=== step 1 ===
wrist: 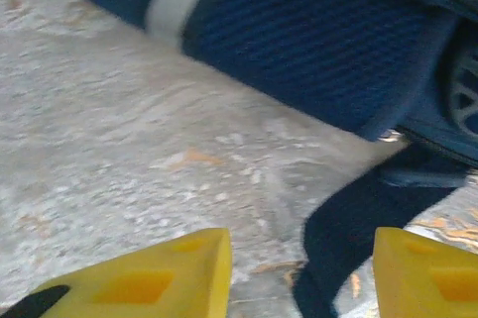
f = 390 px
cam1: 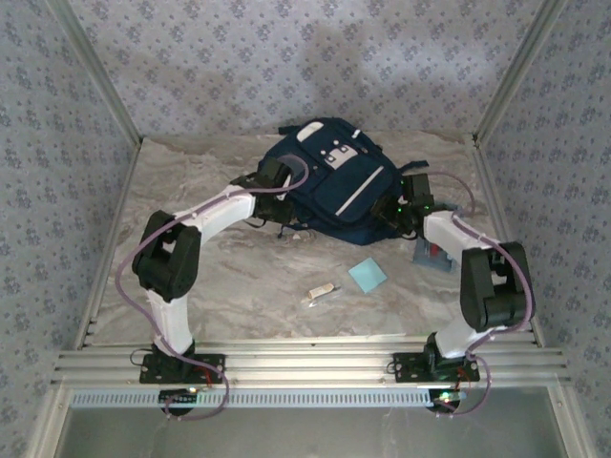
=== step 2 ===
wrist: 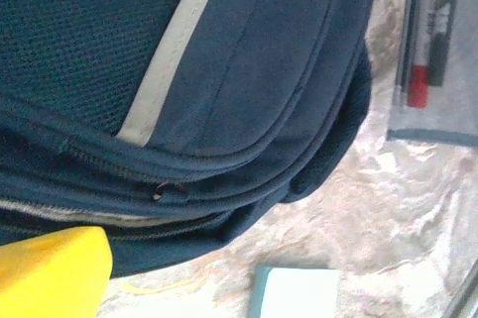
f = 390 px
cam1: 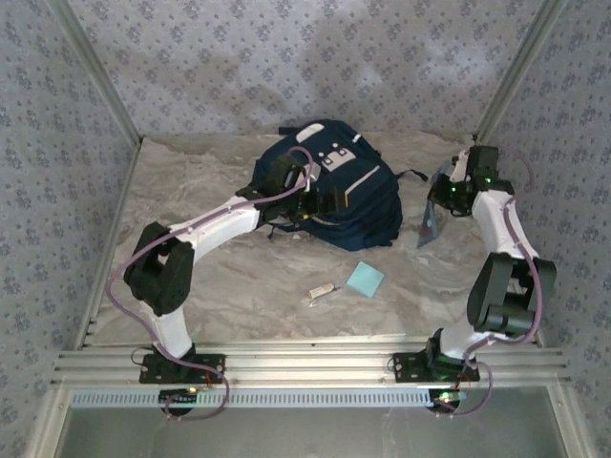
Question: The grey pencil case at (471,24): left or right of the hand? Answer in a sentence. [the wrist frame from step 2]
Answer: Relative to the gripper, the grey pencil case at (471,24) is on the right.

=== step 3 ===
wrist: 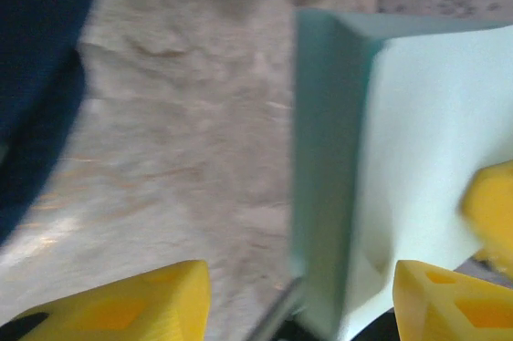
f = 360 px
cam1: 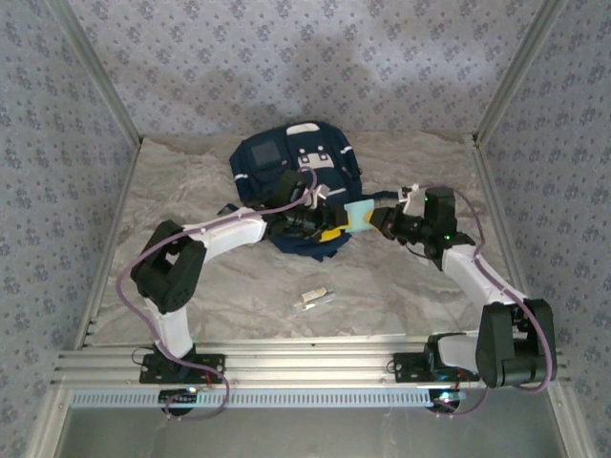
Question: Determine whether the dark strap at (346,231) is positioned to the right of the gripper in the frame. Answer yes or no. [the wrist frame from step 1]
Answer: yes

